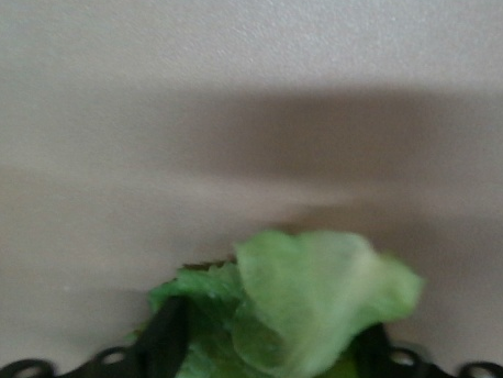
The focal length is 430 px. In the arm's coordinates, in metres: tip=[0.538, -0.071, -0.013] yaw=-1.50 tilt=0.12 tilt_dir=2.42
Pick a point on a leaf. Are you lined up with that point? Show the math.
Leaf: pixel (301, 312)
Going straight down, the gripper lands at: (273, 317)
Gap right in the picture ≈ 0.014 m
Gap up in the picture ≈ 0.025 m
Picture right, in the arm's axes = (cos(yaw), sin(yaw)) = (cos(-1.50), sin(-1.50)) = (0.071, -0.997)
Picture up, in the arm's axes = (-sin(yaw), cos(yaw)) = (0.997, 0.071)
Move = gap right × picture right + gap up × picture up = 0.014 × (0.071, -0.997) + 0.025 × (0.997, 0.071) = (0.026, -0.012) m
Target = tip + move = (0.538, -0.071) + (0.026, -0.012) = (0.564, -0.083) m
Distance to move = √(0.026² + (-0.012)²) = 0.029 m
Lined up (within 0.02 m)? 0.029 ≥ 0.02, so no
